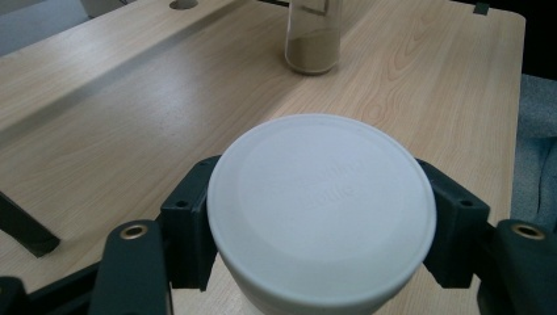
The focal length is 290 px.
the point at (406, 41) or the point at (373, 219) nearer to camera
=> the point at (373, 219)
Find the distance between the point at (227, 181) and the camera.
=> 85 millimetres
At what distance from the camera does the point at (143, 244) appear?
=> 66 millimetres
